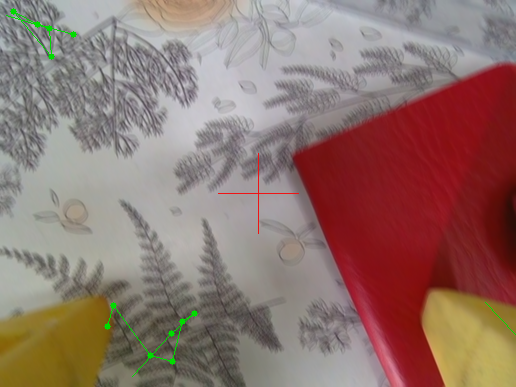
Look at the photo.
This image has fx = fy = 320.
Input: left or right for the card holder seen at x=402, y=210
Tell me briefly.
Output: Looks like right.
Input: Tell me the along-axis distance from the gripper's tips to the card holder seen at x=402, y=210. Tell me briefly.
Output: 0.013 m forward.
